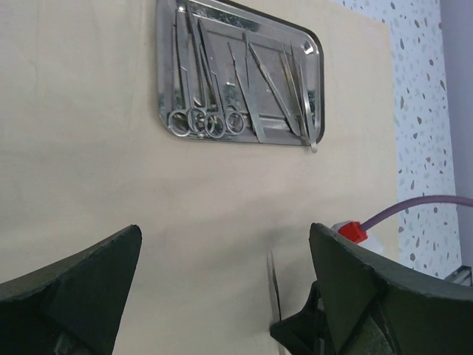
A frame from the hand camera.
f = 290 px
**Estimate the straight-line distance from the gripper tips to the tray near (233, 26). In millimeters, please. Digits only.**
289

